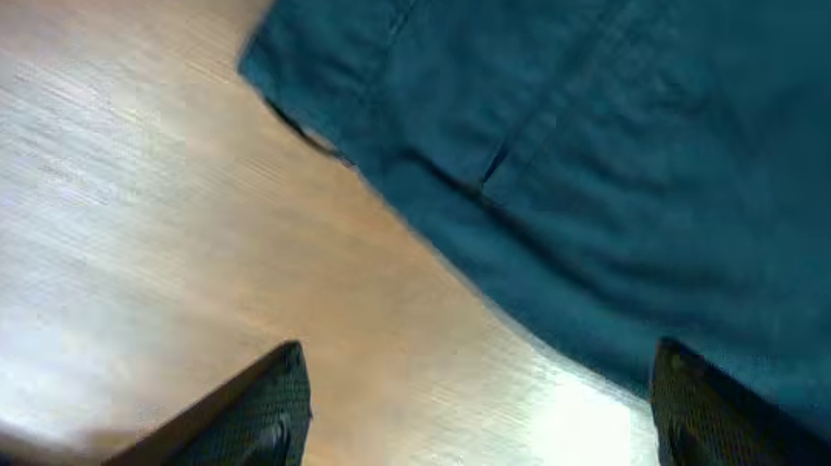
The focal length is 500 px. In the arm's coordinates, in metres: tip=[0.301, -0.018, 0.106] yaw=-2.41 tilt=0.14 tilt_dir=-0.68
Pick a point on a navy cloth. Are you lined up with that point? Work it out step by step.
Navy cloth: at (644, 96)
Going straight down, the gripper lands at: (488, 187)
Error right in the image ≈ 0.059 m
Error up in the image ≈ 0.037 m
Image right, in the arm's axes = (cos(yaw), sin(yaw)) = (cos(-2.41), sin(-2.41)) = (-0.744, -0.668)
Image up, in the arm's axes = (-sin(yaw), cos(yaw)) = (0.668, -0.744)
Move = error right × image right + error up × image up = 0.059 × (-0.744, -0.668) + 0.037 × (0.668, -0.744) = (-0.019, -0.067) m
Target = tip + move = (0.301, -0.018) + (-0.019, -0.067) = (0.282, -0.085) m
Length of the move = √((-0.019)² + (-0.067)²) = 0.070 m
Lined up (within 0.02 m)? 0.070 ≥ 0.02, so no
